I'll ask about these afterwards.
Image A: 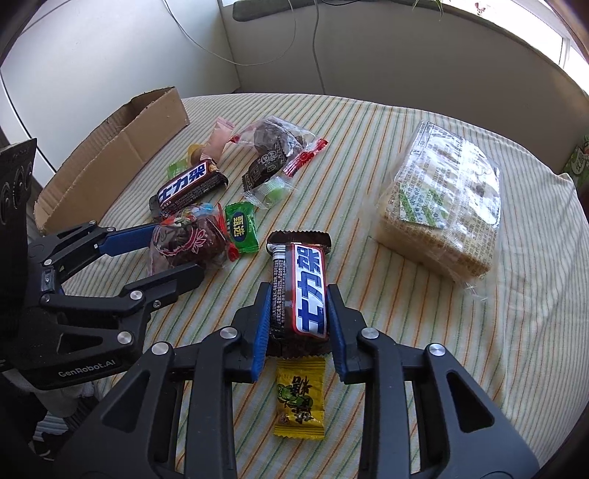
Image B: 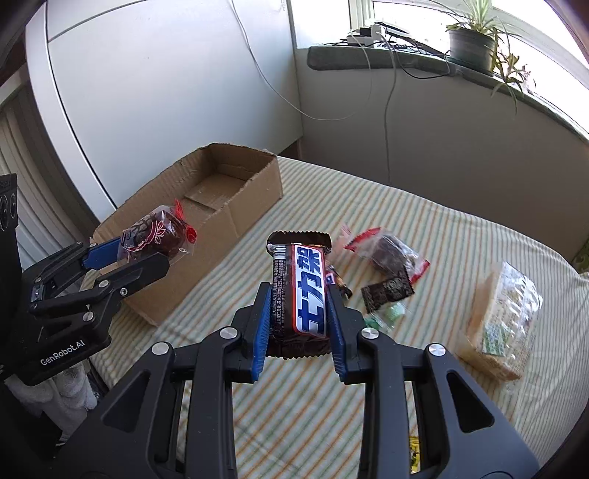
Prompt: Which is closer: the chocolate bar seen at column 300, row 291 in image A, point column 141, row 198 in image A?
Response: The nearer one is the chocolate bar seen at column 300, row 291 in image A.

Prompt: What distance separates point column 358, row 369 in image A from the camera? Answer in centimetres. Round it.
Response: 6 cm, roughly.

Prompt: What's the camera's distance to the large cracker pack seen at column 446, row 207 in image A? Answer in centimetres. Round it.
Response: Around 11 cm.

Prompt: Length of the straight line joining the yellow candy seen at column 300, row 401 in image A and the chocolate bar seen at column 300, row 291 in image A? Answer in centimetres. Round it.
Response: Approximately 6 cm.

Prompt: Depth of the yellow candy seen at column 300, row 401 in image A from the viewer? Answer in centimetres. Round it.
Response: It's 9 cm away.

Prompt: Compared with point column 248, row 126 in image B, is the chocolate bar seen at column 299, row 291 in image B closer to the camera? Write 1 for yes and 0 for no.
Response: 1

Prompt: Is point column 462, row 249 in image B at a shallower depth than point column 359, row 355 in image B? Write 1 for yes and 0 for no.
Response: 0

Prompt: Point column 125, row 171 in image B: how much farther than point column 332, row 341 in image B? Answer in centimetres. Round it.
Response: It's 22 cm deeper.

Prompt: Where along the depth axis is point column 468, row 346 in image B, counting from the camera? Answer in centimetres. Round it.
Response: Its depth is about 14 cm.

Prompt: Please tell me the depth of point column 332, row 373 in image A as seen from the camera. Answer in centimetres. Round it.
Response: Roughly 10 cm from the viewpoint.

